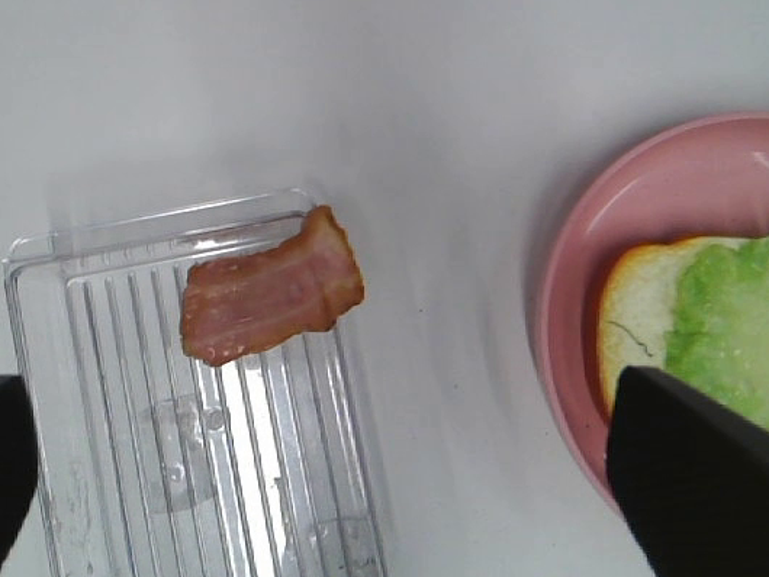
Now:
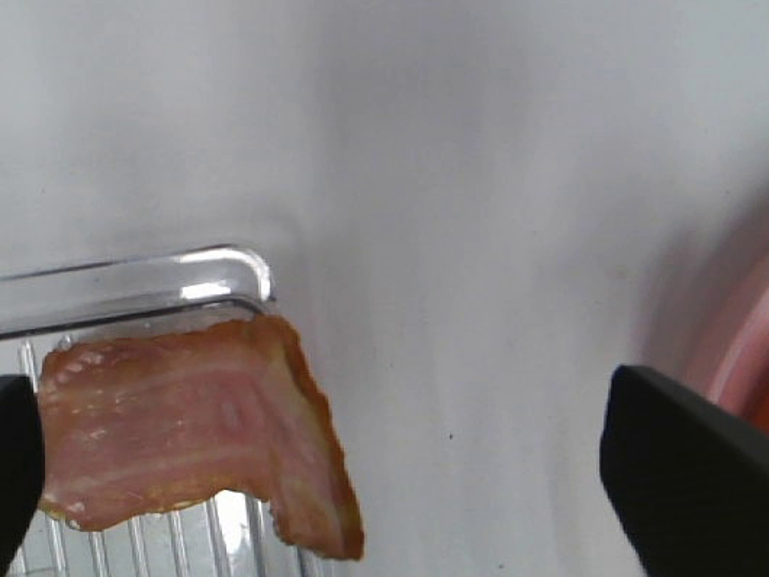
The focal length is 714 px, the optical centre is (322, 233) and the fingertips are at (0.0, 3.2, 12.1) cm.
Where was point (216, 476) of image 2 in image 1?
[288, 327]
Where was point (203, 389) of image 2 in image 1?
[279, 280]
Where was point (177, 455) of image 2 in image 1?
[267, 319]
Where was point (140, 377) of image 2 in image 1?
[243, 277]
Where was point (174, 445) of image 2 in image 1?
[264, 313]
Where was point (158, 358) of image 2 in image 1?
[253, 266]
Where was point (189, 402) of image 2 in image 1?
[272, 288]
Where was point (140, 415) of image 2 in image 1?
[244, 298]
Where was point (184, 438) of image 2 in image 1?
[270, 308]
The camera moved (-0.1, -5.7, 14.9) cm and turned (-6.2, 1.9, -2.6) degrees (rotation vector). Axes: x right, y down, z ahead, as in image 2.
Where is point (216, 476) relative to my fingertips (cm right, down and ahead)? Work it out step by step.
Match in image 1: (288, 327)
Lens distortion: small
With the camera's turn undone = (288, 327) rotated by (6.2, -1.9, 2.6) degrees = (262, 247)
Parallax in y = 247 − 476 = -229 px
Pixels from centre = 247 − 233 = 14 px
Depth = (focal length × move down − pixels from centre × move ahead) ÷ parallax = (714 × (-5.7) − 14 × 14.9) ÷ (-229) = (-4069.8 − 208.6) ÷ (-229) = -4278.4 ÷ (-229) = 18.7 cm
Right of the camera = (x − centre x) × depth ÷ focal length = (216 − 322) × 18.7 ÷ 714 = -2.8 cm
Down from the camera = (y − centre y) × depth ÷ focal length = (476 − 233) × 18.7 ÷ 714 = 6.4 cm
From the fingertips = (right, down, depth) − fingertips = (-2.8, 6.4, 18.7) − (0.0, 3.2, 12.1) = (-2.8, 3.2, 6.6) cm
Would the fingertips close on that exact spot? no
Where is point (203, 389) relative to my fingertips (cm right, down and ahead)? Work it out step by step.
Match in image 1: (279, 280)
Lens distortion: small
With the camera's turn undone = (279, 280) rotated by (6.2, -1.9, 2.6) degrees = (255, 200)
Parallax in y = 200 − 389 = -189 px
Pixels from centre = 200 − 233 = -33 px
Depth = (focal length × move down − pixels from centre × move ahead) ÷ parallax = (714 × (-5.7) − (-33) × 14.9) ÷ (-189) = (-4069.8 − (-491.7)) ÷ (-189) = -3578.1 ÷ (-189) = 18.9 cm
Right of the camera = (x − centre x) × depth ÷ focal length = (203 − 322) × 18.9 ÷ 714 = -3.1 cm
Down from the camera = (y − centre y) × depth ÷ focal length = (389 − 233) × 18.9 ÷ 714 = 4.1 cm
From the fingertips = (right, down, depth) − fingertips = (-3.1, 4.1, 18.9) − (0.0, 3.2, 12.1) = (-3.1, 0.9, 6.8) cm
Would the fingertips close on that exact spot? no
